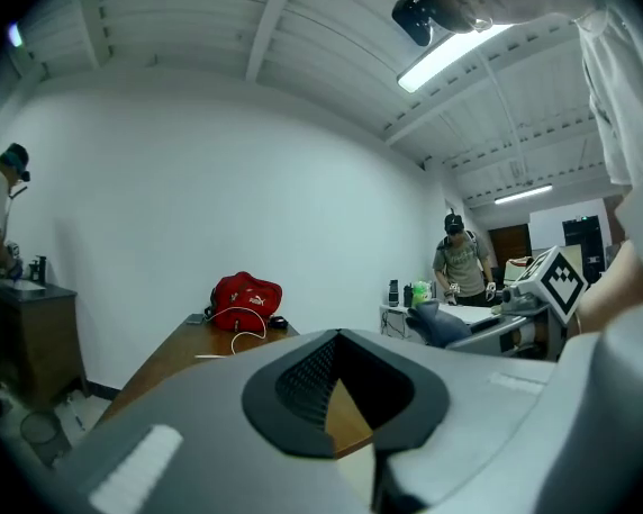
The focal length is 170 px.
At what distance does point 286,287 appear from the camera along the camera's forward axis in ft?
3.825

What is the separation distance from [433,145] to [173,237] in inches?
125.33

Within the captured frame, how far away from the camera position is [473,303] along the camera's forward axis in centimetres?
128.8

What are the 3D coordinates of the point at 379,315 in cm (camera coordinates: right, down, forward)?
(55.7, 57.4, 155.4)

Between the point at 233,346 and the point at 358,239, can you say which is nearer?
the point at 233,346

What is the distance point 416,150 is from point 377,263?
201.8 centimetres

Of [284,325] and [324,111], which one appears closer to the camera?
[284,325]

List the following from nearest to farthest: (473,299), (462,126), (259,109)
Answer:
1. (259,109)
2. (473,299)
3. (462,126)

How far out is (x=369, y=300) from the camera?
150.7 centimetres

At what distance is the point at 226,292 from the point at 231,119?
1.288m

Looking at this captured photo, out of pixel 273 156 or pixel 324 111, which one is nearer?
pixel 273 156

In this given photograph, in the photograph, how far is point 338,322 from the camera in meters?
1.344

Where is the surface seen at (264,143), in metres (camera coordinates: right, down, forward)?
(-0.455, -0.884, 1.148)

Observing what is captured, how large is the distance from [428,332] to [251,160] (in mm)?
1381

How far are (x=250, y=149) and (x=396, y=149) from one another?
1.936 meters

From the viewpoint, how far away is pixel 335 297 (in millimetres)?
1346

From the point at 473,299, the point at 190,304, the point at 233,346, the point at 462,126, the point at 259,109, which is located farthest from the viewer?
the point at 462,126

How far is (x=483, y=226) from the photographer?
3534mm

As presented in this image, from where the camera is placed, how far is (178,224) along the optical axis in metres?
0.872

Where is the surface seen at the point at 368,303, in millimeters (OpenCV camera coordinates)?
(425, 427, 1501)

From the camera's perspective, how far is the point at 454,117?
1358 mm

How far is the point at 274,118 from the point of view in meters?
1.191

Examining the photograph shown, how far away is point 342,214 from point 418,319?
1320 millimetres
